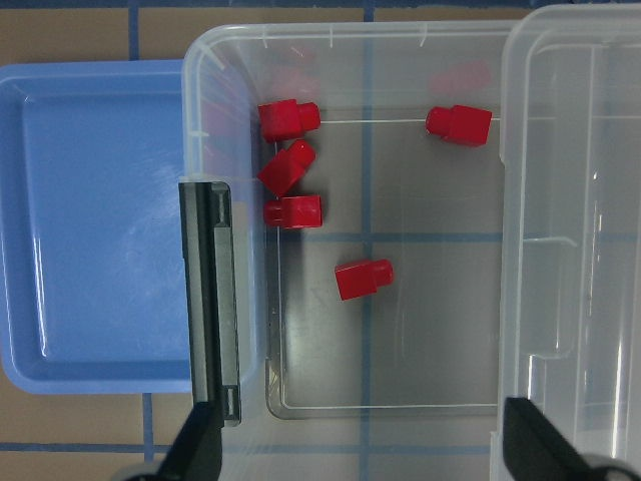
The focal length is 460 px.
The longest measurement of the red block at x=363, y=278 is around 2.3 inches.
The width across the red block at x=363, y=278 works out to 1.3 inches.
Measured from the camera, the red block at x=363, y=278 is 17.9 inches away.
